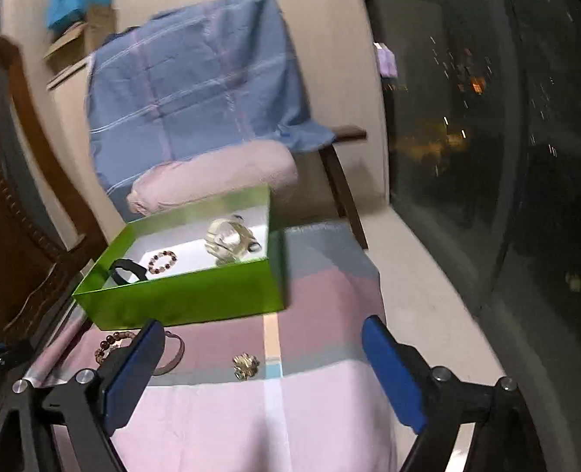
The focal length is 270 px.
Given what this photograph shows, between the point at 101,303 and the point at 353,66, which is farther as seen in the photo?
the point at 353,66

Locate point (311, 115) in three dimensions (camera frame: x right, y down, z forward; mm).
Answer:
(96, -509, 1053)

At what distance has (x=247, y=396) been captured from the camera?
0.654ft

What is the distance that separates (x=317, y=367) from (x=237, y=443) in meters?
0.097

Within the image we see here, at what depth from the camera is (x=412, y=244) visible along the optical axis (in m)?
1.026

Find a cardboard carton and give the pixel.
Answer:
(80, 37)

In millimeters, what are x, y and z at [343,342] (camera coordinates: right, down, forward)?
(50, 97, 229)

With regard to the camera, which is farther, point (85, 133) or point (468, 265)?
point (85, 133)

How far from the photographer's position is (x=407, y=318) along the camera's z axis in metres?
0.730

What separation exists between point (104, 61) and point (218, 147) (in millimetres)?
708

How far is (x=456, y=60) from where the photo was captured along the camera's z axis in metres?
0.517

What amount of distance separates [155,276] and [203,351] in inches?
7.50

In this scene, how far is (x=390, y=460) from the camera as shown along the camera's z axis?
0.143 meters

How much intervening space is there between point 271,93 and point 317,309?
93.4 cm

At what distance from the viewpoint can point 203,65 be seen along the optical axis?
0.877 metres

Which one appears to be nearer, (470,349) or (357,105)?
(470,349)

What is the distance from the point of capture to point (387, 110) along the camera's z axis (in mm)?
1061

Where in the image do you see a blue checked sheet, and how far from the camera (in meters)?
(199, 82), 0.908 meters

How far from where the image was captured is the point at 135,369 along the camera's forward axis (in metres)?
0.073
